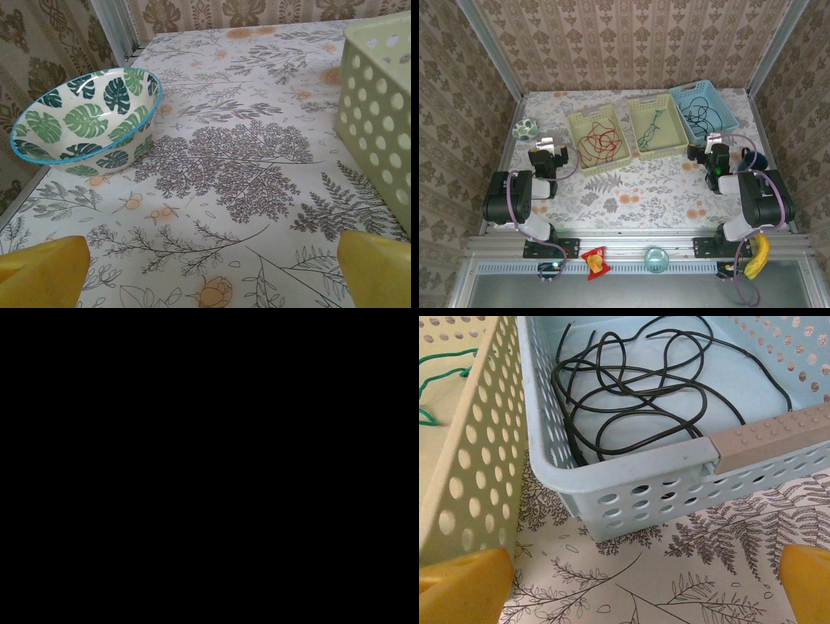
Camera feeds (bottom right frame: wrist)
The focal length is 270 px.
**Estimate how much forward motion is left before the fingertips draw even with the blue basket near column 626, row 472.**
13 mm

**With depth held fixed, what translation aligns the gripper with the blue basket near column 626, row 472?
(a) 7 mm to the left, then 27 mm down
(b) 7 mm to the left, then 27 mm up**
(b) 7 mm to the left, then 27 mm up

